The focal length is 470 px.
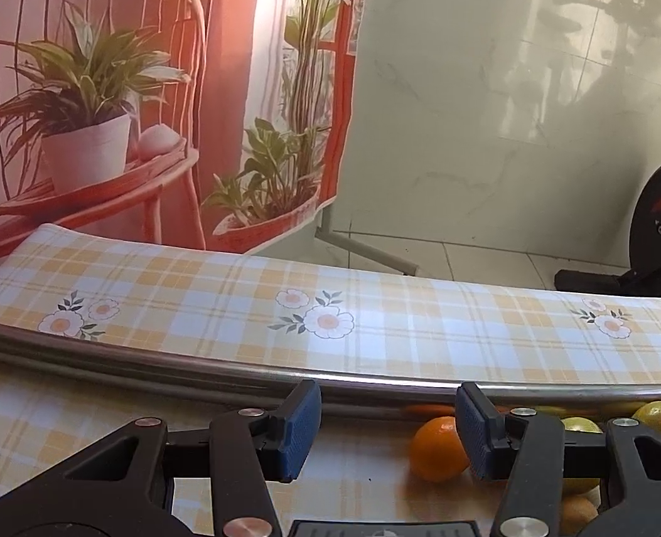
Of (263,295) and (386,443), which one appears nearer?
(386,443)

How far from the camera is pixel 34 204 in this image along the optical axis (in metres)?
0.511

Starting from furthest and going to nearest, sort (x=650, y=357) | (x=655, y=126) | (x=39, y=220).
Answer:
(x=655, y=126) > (x=39, y=220) > (x=650, y=357)

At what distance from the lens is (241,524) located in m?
0.063

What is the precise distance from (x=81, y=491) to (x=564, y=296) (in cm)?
46.0

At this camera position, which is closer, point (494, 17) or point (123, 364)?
point (123, 364)

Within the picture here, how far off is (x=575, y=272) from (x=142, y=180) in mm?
1267

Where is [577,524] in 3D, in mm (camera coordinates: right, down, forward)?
(126, 135, 194)

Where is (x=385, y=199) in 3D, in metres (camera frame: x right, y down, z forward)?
(0.163, -0.205, 1.389)

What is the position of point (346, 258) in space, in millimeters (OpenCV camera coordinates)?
(43, -28, 1295)

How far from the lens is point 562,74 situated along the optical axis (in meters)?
1.163

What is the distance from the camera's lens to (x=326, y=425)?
0.275 metres

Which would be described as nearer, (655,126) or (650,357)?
(650,357)

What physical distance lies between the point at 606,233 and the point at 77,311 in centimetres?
158.8

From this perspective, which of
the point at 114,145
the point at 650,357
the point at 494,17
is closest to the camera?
the point at 650,357

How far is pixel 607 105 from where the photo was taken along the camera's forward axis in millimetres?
1197

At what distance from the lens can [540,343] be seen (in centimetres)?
35.9

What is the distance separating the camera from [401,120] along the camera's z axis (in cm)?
126.4

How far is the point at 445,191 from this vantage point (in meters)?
1.377

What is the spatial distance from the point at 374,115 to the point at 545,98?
50.8 centimetres

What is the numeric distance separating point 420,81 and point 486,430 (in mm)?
1250

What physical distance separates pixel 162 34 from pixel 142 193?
0.770 feet

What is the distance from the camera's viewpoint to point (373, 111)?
1.250 metres
